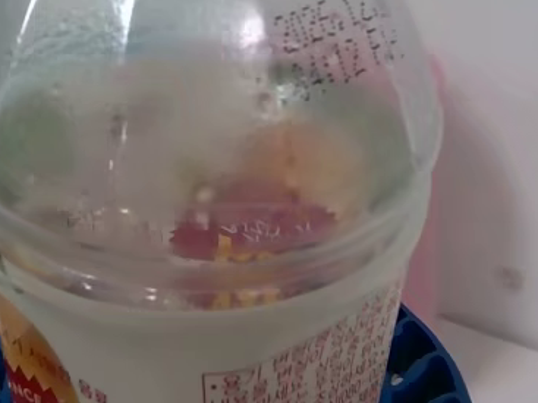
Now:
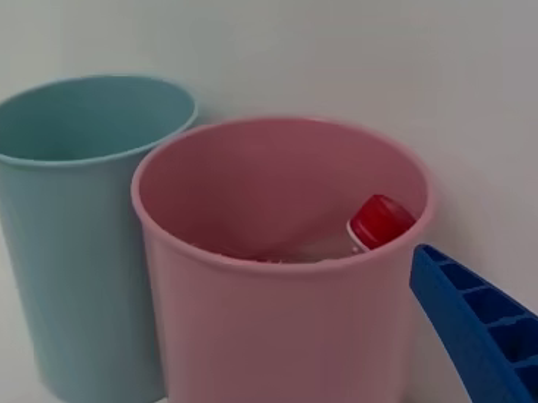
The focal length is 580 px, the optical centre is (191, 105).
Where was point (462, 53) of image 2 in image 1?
out of view
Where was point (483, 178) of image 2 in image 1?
[489, 71]
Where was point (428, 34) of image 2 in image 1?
out of view
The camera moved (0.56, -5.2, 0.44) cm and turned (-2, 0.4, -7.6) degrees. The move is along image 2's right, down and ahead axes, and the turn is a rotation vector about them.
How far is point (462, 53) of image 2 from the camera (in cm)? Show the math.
Same point in image 1: out of view, so can't triangulate
Depth ≈ 32.8 cm
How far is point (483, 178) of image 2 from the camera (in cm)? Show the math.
Same point in image 1: (489, 71)
Lens distortion: small
With the camera's turn undone = (489, 71) rotated by (2, -0.4, 7.6) degrees = (488, 90)
Parallax in y = 90 - 178 = -88 px
Pixels from centre = 90 - 105 = -15 px
Depth = (focal length * move down - pixels from centre * move ahead) / parallax = (580 * (-5.2) - (-15) * 0.44) / (-88) = (-3016 - (-6.6)) / (-88) = -3009.4 / (-88) = 34.2 cm
